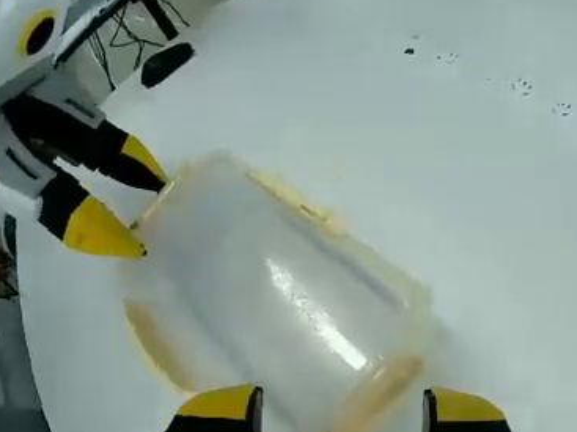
Between point <129, 395> and point <434, 22>, the one closer to the camera is point <129, 395>.
The range from the camera to point <423, 154> is 240 millimetres.
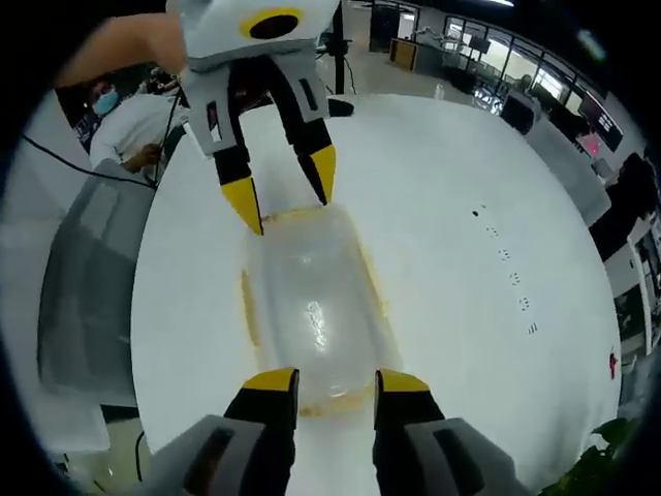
Between point <333, 260> and point <268, 171>, the one closer to the camera is point <333, 260>.
The range from the camera to point <455, 283> is 250 millimetres.
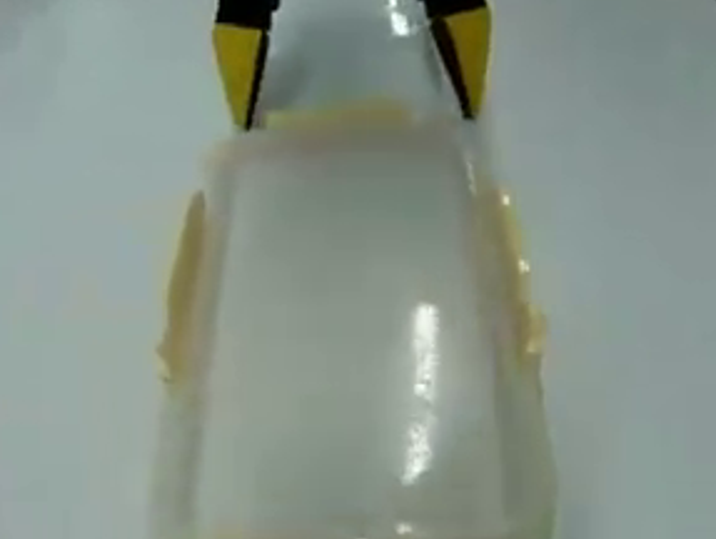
Between point <248, 273> and point <497, 131>, the one closer to the camera is point <248, 273>.
The range from the camera to point <440, 190> is 200 millimetres.
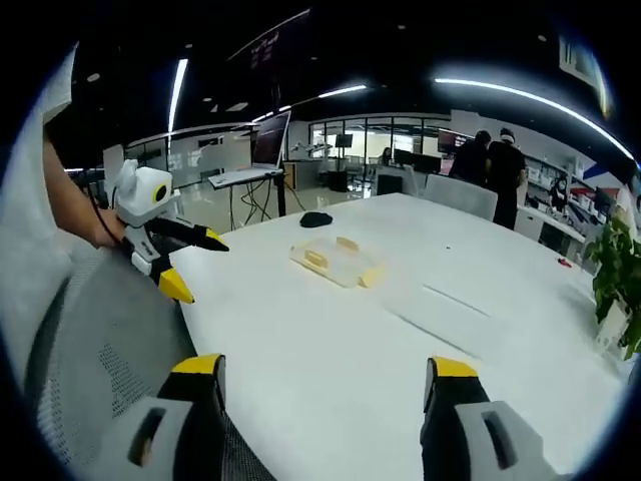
Between point <423, 207> and point <291, 325>, the one closer to the camera is point <291, 325>.
The range from the camera to point <397, 230> is 603 millimetres.
